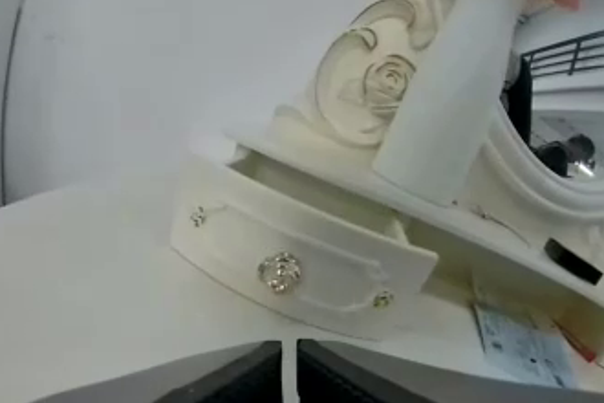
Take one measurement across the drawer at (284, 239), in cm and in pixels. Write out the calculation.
True span ~ 16.9 cm
Edges: (179, 196), (414, 294)
Span in the image = sqrt((414 - 179)**2 + (294 - 196)**2) = 255 px
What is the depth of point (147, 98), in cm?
37.2
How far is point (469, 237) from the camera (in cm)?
21.4
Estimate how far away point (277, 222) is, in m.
0.158
